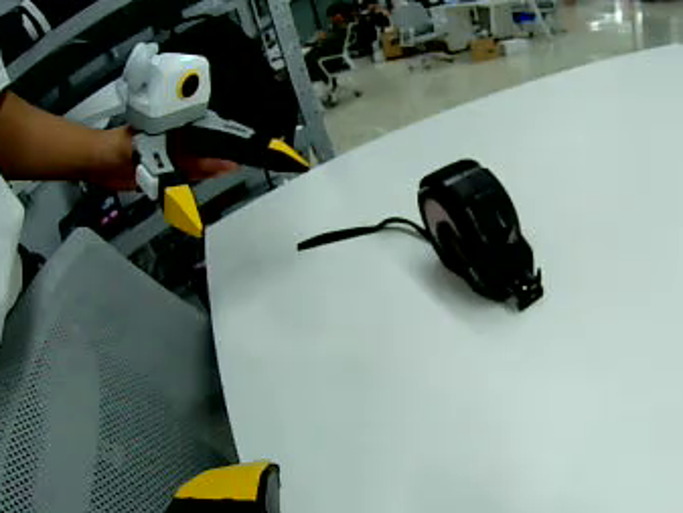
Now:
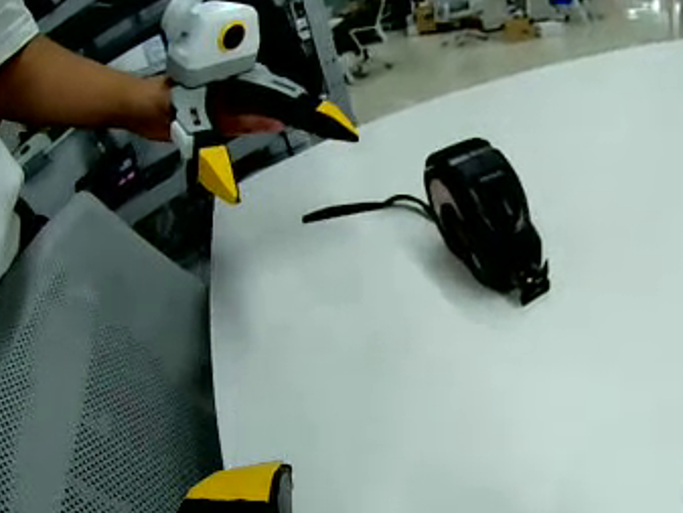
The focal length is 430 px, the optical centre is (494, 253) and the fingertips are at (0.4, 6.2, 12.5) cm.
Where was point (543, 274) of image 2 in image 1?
[536, 282]
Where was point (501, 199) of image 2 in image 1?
[495, 214]
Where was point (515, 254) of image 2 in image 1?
[510, 266]
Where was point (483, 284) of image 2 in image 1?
[480, 295]
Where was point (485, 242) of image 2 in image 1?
[481, 256]
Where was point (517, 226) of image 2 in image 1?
[510, 238]
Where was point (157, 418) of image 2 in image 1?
[171, 447]
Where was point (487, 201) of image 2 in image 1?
[482, 218]
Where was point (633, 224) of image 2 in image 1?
[616, 230]
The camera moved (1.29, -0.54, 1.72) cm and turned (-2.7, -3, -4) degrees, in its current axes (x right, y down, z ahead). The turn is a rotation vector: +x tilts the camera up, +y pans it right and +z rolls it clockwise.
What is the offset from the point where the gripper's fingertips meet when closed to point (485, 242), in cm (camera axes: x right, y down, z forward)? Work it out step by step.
Same point in image 1: (481, 256)
Lens distortion: small
Without the rotation = (481, 256) rotated by (2.7, 3, 4) degrees = (504, 236)
Parallax in x = 504 - 485 = 19 px
Pixels from centre = 504 - 494 = 10 px
Depth = (focal length * move right - pixels from centre * move ahead) / parallax = (430 * 1.29 - 10 * 1.72) / 19 = (554.7 - 17.2) / 19 = 537.5 / 19 = 28.3 cm
Right of the camera = (x - centre x) * depth / focal length = (485 - 494) * 28.3 / 430 = -0.6 cm
Down from the camera = (y - centre y) * depth / focal length = (242 - 253) * 28.3 / 430 = -0.7 cm
From the fingertips = (right, down, depth) - fingertips = (-0.6, -0.7, 28.3) - (0.4, 6.2, 12.5) = (-1.0, -6.9, 15.8) cm
Would the fingertips close on that exact spot? no
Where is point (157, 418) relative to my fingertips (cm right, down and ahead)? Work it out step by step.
Same point in image 1: (171, 447)
Lens distortion: too large to triangulate
Depth: about 20.8 cm
Right of the camera: about -22.8 cm
Down from the camera: about 11.1 cm
From the fingertips = (right, down, depth) - fingertips = (-22.8, 11.1, 20.8) - (0.4, 6.2, 12.5) = (-23.2, 4.9, 8.3) cm
Would the fingertips close on that exact spot? no
